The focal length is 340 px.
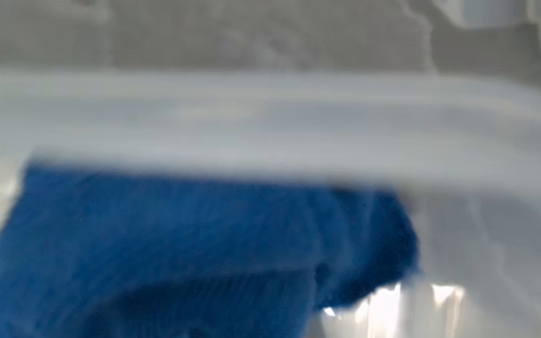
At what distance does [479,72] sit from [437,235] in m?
0.04

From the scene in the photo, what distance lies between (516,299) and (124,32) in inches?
5.47

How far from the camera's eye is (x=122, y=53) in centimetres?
10.7

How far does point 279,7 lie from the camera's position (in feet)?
0.31

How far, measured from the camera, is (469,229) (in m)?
0.10

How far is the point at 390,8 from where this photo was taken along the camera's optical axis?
0.09 m

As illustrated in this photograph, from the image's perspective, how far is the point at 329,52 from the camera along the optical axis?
97mm

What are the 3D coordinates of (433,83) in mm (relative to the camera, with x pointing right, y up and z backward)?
(42, 22, -95)

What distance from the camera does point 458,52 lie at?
0.302 feet

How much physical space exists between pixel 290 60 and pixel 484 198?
0.209 feet

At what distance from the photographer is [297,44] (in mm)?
98

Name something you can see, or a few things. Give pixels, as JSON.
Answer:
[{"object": "cloth", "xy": [180, 262]}]

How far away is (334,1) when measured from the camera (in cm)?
9.3

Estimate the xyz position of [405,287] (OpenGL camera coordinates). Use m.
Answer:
(0.040, -0.033, -0.114)

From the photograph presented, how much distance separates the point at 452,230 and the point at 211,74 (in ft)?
0.27
